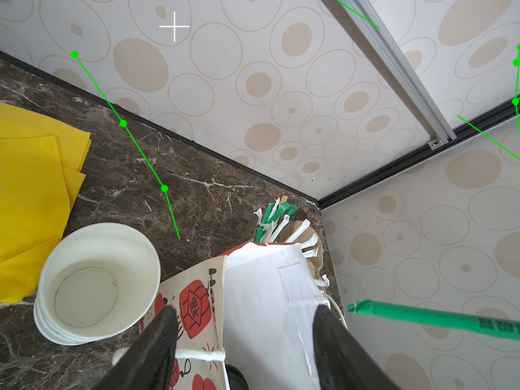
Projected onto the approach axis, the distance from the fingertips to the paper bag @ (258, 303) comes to 0.148 m.
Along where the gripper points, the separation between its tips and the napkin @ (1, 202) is 0.174 m.
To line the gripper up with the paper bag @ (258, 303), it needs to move 0.022 m to the right.
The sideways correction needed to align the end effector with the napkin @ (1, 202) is 0.298 m to the left.
